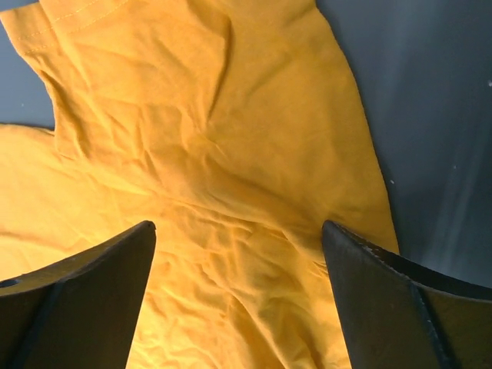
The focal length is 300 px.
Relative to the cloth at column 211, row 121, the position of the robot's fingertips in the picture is lower.
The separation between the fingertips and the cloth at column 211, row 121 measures 0.054 m.
